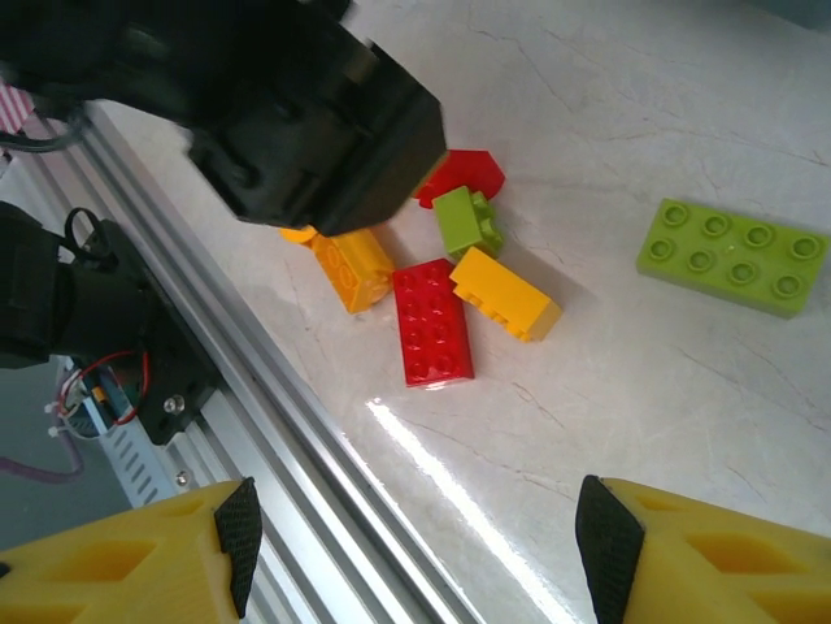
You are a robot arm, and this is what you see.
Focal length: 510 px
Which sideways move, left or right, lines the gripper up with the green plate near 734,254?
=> right
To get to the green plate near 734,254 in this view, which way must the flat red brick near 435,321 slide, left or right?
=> right
